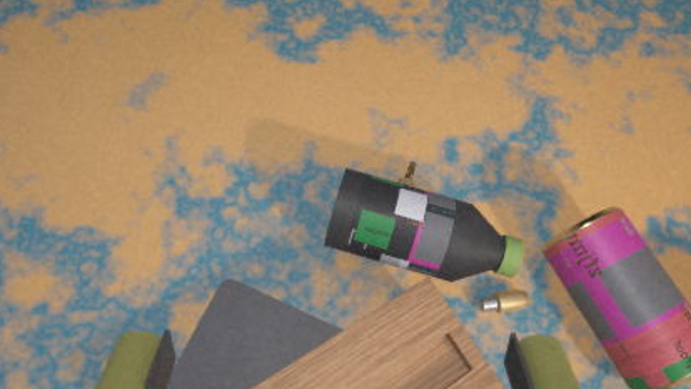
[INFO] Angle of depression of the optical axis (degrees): 67
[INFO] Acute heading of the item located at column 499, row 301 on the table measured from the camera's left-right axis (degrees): 9
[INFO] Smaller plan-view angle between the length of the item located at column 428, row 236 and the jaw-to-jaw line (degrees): 15
